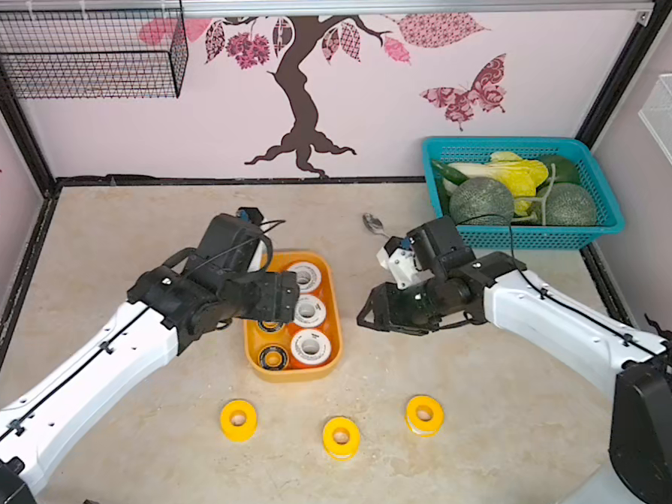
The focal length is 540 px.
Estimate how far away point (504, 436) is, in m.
0.874
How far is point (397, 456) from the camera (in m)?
0.854
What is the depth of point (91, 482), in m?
0.835
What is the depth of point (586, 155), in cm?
114.4
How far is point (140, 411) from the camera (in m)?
0.902
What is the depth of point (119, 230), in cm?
120.4
